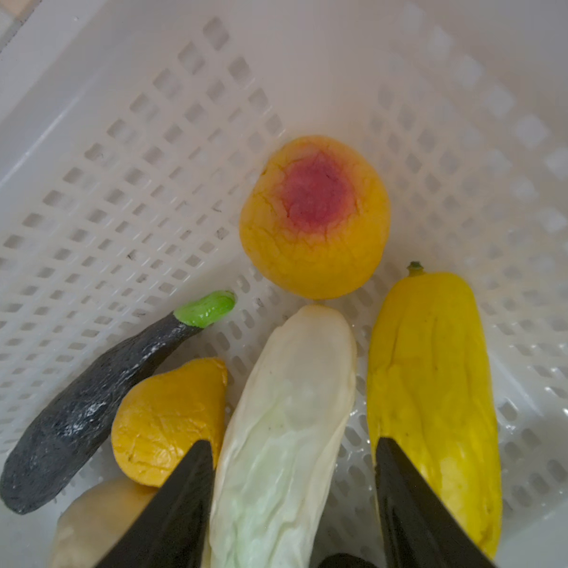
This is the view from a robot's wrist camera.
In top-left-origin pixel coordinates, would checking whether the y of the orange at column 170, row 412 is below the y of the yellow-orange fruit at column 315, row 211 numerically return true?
no

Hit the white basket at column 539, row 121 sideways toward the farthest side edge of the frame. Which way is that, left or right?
left

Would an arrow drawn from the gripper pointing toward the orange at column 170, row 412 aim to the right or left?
left

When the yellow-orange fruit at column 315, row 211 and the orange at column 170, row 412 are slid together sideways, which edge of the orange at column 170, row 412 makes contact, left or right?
right

